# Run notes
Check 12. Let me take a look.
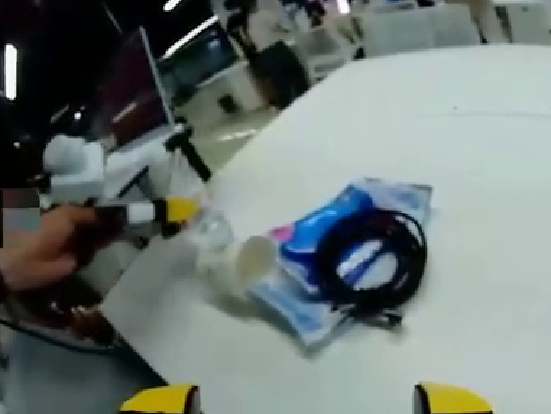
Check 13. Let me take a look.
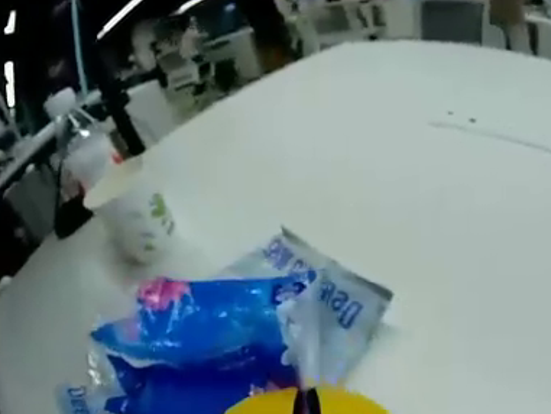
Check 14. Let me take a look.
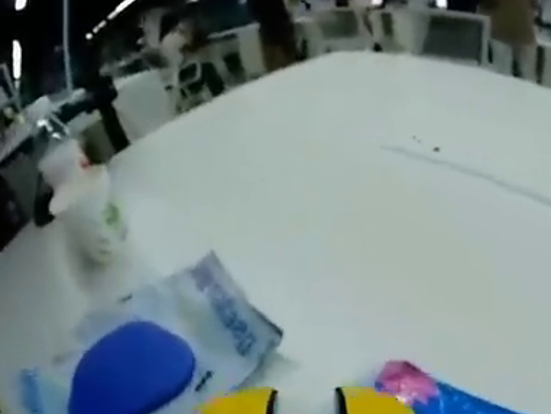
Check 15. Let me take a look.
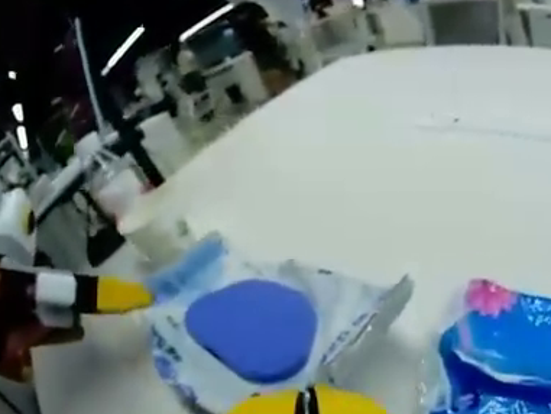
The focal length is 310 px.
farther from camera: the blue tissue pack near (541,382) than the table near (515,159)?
no
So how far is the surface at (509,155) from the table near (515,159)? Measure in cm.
1.0 cm
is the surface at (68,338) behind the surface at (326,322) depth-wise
yes
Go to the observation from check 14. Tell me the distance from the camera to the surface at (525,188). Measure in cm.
24.1 cm
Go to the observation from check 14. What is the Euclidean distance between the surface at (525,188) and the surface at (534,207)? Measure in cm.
3.2 cm
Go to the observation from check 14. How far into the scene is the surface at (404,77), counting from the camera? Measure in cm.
58.5 cm
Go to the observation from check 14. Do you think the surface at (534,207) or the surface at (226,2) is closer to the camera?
the surface at (534,207)
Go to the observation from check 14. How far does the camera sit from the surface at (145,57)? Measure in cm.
366.4 cm
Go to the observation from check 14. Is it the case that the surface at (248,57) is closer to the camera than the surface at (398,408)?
no
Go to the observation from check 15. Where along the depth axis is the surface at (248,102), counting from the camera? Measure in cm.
414.7 cm
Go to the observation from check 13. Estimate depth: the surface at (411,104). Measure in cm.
37.8 cm
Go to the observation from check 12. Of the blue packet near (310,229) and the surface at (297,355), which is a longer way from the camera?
the blue packet near (310,229)
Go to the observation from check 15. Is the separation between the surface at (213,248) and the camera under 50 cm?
yes
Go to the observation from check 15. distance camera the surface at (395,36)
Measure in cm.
351.7 cm
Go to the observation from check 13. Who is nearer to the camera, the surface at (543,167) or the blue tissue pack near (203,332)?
the blue tissue pack near (203,332)
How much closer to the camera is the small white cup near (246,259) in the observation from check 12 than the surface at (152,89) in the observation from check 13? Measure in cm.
140.8 cm
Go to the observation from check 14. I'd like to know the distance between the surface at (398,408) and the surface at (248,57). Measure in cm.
420.6 cm
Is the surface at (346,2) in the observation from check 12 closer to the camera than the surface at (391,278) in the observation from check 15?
no
